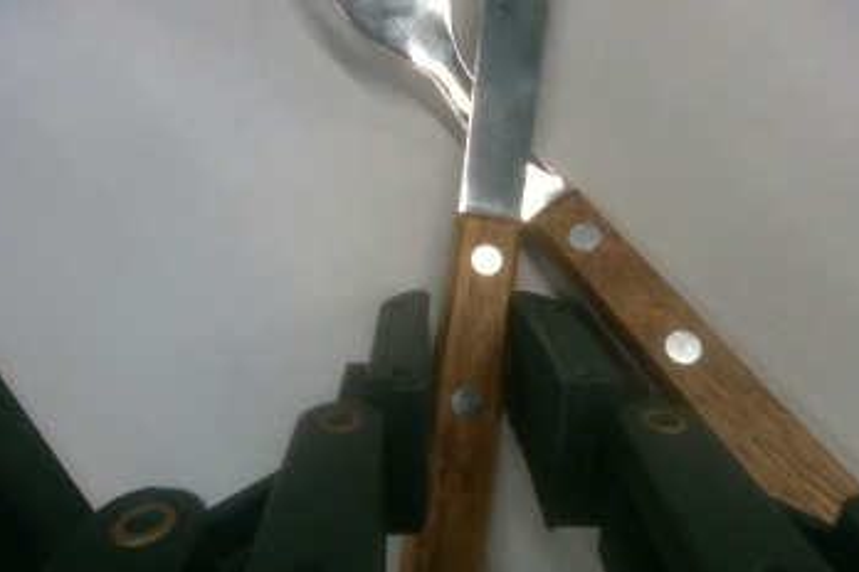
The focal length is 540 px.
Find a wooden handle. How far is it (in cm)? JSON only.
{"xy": [643, 309], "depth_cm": 9.6}
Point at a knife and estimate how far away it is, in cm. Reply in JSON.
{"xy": [443, 558], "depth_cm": 8.4}
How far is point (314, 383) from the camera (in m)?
0.113
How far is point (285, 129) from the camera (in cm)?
12.3
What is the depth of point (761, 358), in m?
0.107
